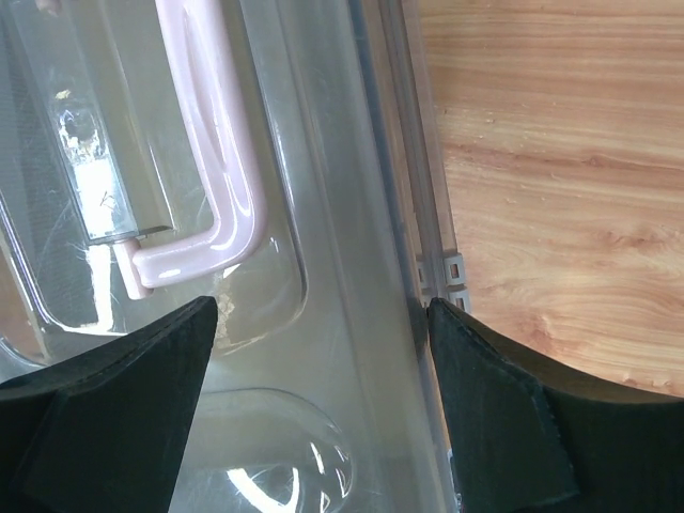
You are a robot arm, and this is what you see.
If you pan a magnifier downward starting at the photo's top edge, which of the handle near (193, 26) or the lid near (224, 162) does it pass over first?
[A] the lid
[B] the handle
B
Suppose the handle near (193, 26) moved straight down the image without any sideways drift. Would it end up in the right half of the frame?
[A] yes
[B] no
B
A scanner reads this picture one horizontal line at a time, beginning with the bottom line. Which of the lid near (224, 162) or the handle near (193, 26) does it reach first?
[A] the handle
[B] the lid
B
